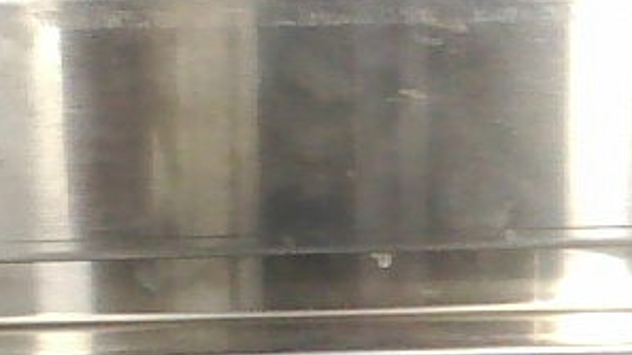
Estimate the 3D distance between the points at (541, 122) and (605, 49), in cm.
2.4
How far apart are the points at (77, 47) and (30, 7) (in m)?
0.014
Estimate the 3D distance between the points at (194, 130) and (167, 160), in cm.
1.1
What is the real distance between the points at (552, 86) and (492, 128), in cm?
1.8
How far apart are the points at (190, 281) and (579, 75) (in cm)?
12.8
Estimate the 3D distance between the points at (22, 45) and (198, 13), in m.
0.044
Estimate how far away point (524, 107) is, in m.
0.264
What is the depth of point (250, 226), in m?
0.272
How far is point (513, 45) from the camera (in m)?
0.260
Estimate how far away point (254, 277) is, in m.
0.306
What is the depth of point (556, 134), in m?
0.267
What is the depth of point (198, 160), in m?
0.266
